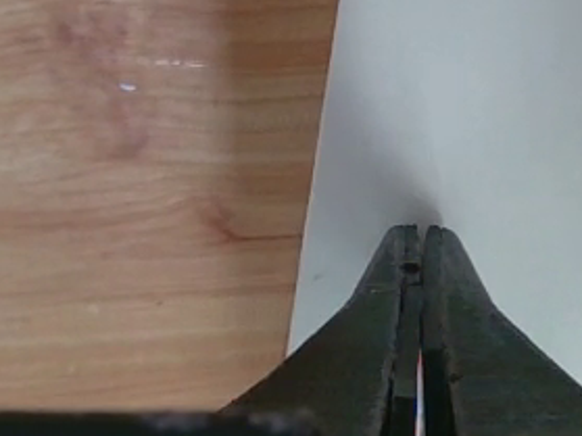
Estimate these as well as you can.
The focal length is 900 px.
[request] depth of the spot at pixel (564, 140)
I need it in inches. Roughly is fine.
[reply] 6 inches
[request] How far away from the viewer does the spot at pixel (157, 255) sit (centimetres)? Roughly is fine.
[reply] 16 centimetres
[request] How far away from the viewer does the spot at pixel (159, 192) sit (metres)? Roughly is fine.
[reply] 0.15 metres
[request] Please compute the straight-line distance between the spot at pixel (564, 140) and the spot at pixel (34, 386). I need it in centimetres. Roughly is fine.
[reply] 10 centimetres
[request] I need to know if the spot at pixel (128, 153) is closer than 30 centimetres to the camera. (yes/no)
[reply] Yes
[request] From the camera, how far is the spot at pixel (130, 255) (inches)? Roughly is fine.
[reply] 6 inches
